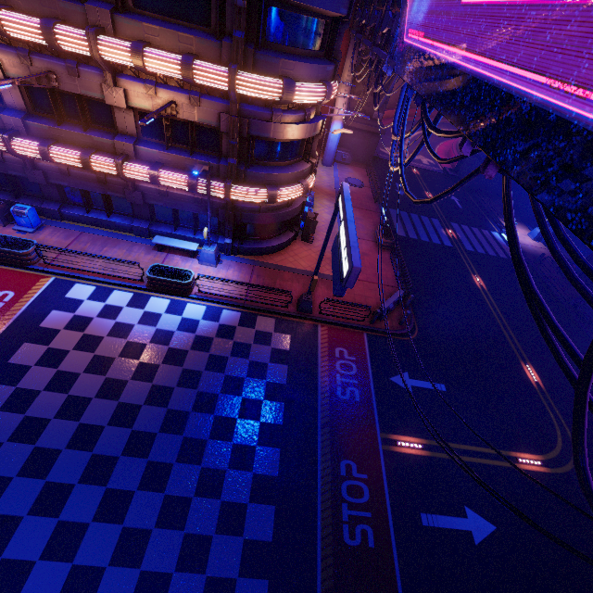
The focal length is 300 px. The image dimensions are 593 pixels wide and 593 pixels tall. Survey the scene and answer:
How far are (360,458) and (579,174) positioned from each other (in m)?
11.6

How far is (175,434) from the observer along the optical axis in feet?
36.0

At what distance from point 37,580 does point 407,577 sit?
10.6 metres

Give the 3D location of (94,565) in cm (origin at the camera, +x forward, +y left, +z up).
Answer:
(825, 563, -749)

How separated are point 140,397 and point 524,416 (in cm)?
1780

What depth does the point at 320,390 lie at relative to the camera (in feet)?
44.0

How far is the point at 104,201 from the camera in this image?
16.7 meters

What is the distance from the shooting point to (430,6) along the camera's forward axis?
701 cm

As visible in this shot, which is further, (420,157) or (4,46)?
(420,157)

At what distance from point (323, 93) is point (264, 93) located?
3008mm

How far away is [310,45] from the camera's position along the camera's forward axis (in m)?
12.8

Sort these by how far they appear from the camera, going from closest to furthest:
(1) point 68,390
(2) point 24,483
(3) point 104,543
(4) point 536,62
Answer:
(4) point 536,62
(3) point 104,543
(2) point 24,483
(1) point 68,390

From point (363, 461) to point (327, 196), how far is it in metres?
21.7

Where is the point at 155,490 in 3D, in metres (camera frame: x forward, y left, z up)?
(9.68, 4.61, -6.34)

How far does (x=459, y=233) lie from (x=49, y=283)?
30.6 meters

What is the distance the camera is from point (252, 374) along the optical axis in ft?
43.5

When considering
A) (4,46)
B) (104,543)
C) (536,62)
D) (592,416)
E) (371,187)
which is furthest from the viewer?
(371,187)

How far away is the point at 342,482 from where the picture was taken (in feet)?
36.0

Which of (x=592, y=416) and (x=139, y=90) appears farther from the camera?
(x=592, y=416)

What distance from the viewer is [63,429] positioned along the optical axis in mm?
10352

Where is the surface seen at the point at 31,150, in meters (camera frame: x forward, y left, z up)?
(13.92, 12.42, 6.85)

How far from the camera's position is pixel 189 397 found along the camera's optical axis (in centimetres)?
1202

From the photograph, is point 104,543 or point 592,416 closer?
point 104,543
